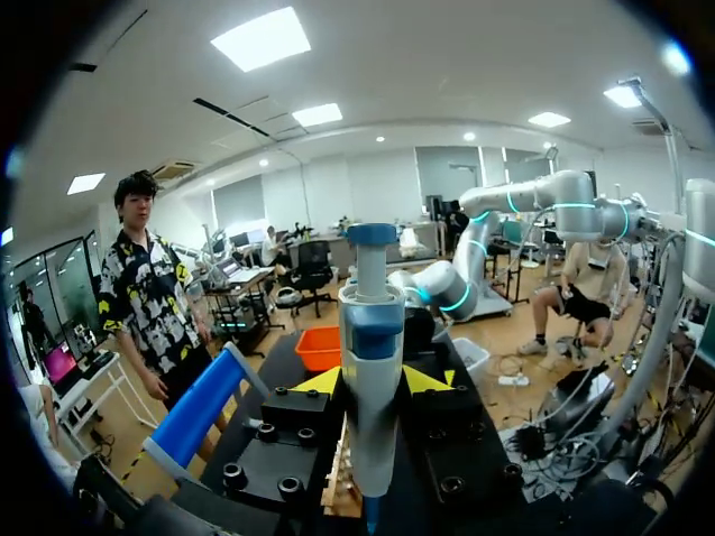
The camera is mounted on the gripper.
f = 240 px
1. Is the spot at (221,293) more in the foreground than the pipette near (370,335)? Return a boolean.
false
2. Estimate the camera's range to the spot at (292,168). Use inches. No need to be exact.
Estimated at 205 inches.
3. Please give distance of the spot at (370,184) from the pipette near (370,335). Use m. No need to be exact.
It's about 5.48 meters.
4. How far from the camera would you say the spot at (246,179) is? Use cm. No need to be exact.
534 centimeters or so.
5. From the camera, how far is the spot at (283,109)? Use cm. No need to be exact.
About 234 centimeters from the camera.
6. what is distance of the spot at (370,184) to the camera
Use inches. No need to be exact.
It's about 205 inches away.
